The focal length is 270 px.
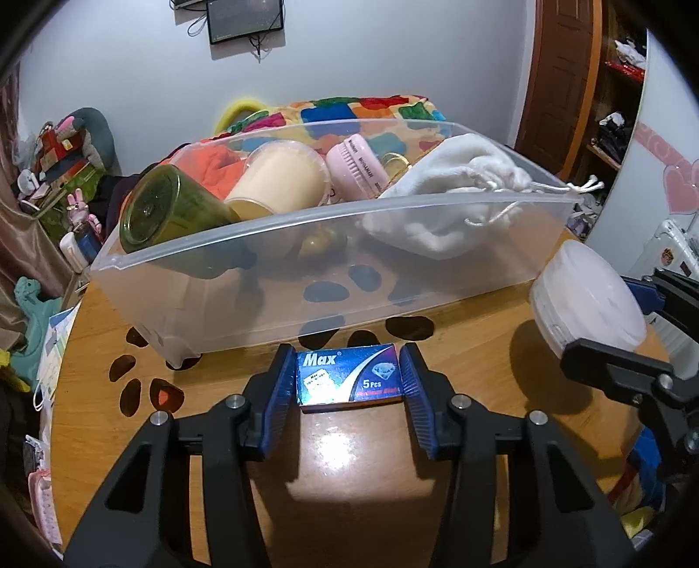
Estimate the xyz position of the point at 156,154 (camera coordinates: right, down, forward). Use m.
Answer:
(-1.218, -0.804, 1.223)

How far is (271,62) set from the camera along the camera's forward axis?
3.598 ft

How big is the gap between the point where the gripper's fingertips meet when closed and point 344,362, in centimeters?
1.1

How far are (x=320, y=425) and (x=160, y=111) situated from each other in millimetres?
1797

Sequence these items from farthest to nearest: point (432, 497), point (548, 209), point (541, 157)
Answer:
point (541, 157), point (548, 209), point (432, 497)

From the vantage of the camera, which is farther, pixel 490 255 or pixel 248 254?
pixel 490 255

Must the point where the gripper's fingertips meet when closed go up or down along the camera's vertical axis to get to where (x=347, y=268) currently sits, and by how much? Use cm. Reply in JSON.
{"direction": "up", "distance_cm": 4.0}

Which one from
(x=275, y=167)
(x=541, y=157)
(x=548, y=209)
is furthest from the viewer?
(x=541, y=157)

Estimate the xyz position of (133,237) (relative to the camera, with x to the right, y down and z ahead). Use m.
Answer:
(-0.089, -0.018, 0.083)

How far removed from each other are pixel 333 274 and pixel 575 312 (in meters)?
0.100

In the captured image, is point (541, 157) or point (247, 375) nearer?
point (247, 375)

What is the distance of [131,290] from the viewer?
8.2cm

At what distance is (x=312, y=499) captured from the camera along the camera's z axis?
0.276 ft

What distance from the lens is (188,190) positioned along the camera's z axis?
0.288 feet

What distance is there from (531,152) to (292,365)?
253.0cm

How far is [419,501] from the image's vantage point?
0.082 meters

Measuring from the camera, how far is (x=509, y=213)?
10.9 centimetres

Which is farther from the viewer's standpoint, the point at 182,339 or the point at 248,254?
the point at 182,339

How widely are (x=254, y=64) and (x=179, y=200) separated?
5.328 ft

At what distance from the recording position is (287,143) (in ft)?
0.549

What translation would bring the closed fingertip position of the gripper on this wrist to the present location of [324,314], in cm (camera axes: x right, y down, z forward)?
(-1.2, -1.9, 0.0)

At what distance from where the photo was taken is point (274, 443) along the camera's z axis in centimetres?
7.2

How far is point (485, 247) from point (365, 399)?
3.67 inches

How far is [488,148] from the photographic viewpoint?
0.121 meters

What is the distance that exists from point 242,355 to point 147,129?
1.784 metres

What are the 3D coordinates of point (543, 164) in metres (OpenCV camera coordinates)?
(1.605, -0.974, 1.637)

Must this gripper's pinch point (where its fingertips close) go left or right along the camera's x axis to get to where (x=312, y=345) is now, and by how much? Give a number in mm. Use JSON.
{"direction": "left", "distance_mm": 20}
